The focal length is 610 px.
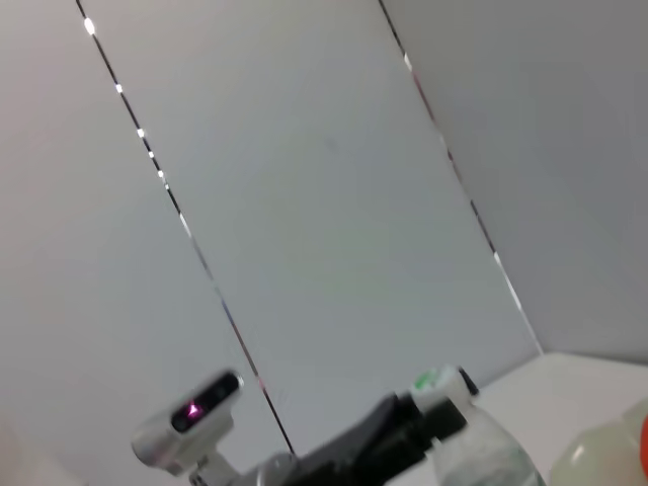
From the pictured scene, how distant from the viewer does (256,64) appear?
85.9 centimetres

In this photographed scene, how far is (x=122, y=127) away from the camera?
81.8 cm

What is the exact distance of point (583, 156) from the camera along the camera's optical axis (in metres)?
0.691

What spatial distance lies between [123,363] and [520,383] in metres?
0.528

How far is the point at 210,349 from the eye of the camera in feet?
2.707

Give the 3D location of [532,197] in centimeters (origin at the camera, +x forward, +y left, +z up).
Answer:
(79.5, -25.9, 6.0)

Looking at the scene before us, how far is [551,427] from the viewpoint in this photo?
677 millimetres

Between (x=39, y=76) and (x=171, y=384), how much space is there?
435 mm

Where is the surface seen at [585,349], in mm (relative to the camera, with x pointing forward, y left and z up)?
(826, -340, -141)

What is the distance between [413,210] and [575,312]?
0.259 m

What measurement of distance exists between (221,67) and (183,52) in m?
0.053

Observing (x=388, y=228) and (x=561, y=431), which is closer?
(x=561, y=431)

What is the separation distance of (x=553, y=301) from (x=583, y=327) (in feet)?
0.174

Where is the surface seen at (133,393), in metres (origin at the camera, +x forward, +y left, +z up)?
(0.801, 0.256, -0.193)

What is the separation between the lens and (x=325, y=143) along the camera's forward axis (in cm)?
87.5

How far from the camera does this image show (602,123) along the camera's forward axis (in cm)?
64.9

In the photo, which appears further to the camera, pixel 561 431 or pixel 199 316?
pixel 199 316

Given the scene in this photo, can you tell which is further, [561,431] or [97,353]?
[97,353]

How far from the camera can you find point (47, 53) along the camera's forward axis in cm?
80.3

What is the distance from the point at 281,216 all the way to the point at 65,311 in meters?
0.306

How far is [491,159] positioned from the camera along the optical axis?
2.738 feet
